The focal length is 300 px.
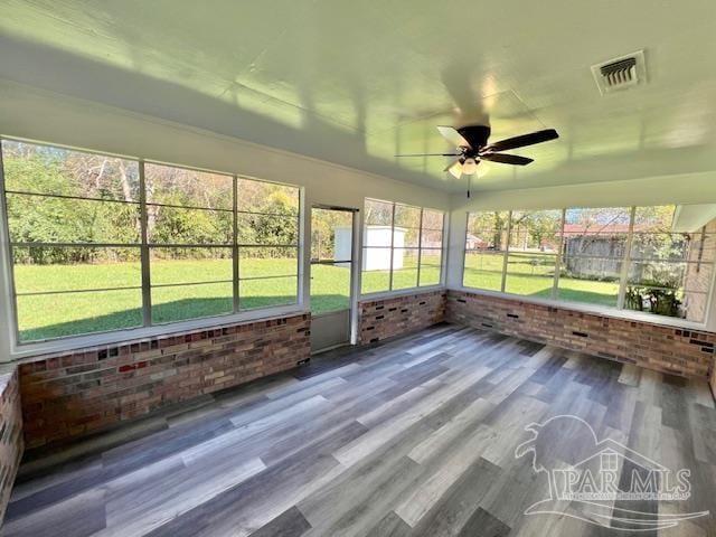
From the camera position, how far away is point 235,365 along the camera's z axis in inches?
132

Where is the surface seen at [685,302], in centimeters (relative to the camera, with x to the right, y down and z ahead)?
(460, 48, 416)

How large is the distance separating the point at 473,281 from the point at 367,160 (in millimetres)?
3662

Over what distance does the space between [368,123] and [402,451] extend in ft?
9.11

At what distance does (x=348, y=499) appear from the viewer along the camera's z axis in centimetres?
193

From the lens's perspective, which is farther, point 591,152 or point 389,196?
point 389,196

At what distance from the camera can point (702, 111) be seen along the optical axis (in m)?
2.13

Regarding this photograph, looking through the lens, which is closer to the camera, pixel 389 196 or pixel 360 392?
pixel 360 392

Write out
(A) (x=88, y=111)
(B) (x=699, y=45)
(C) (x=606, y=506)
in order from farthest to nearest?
(A) (x=88, y=111), (C) (x=606, y=506), (B) (x=699, y=45)

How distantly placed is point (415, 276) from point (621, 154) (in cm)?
348

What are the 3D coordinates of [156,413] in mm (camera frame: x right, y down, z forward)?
(-1911, 1371, 2803)

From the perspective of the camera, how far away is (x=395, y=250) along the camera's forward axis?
5.39 meters

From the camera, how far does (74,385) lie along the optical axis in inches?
96.3

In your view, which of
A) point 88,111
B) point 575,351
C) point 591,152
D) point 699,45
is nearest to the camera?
point 699,45

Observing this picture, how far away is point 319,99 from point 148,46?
1.03m

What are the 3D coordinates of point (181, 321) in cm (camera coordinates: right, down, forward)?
(-182, 55, 306)

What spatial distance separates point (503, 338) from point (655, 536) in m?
3.73

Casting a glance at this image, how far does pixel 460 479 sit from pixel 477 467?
0.68 ft

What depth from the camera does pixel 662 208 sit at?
4.23 meters

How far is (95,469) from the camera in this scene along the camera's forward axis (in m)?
2.13

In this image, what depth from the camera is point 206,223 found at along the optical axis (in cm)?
334

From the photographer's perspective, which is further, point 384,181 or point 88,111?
point 384,181

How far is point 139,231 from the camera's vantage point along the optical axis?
2.78 m
